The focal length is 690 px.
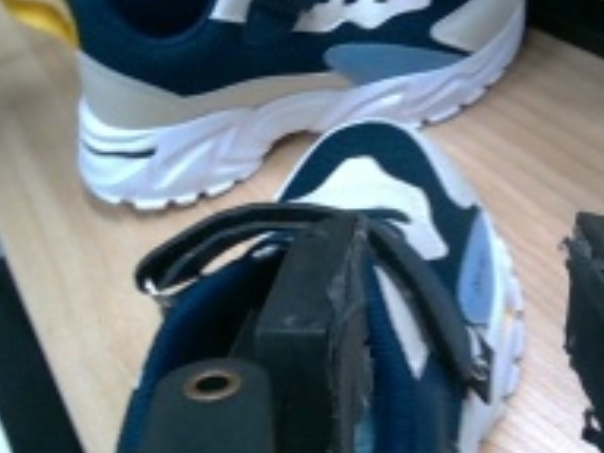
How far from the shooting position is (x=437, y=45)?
30.4cm

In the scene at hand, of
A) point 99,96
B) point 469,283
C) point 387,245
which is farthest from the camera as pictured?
point 99,96

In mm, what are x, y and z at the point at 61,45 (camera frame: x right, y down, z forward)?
(-156, -120, 487)

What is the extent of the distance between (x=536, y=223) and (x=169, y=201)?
17.2 cm

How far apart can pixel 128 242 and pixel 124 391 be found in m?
0.08

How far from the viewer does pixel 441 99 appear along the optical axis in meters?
0.32

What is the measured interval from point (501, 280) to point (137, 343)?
150 millimetres

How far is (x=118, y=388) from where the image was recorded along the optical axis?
0.27 metres

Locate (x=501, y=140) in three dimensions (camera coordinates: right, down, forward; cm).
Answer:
(9.0, -3.8, 30.0)

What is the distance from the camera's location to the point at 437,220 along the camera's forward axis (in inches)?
8.27

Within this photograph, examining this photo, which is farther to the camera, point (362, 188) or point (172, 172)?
point (172, 172)

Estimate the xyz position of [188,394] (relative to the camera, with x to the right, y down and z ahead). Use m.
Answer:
(-0.011, 0.016, 0.070)

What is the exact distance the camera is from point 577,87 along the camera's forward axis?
31.1cm

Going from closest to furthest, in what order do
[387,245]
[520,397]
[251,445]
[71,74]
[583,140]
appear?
[251,445] → [387,245] → [520,397] → [583,140] → [71,74]

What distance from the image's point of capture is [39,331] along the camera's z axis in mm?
306

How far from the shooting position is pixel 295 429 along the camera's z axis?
7.6 cm

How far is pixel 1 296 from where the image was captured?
0.44 m

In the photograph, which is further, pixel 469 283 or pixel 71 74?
pixel 71 74

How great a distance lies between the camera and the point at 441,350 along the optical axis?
15.1cm

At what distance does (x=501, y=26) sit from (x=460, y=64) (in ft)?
0.09

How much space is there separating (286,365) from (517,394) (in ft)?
0.54

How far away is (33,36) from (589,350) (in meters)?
0.50

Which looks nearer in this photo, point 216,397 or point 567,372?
point 216,397
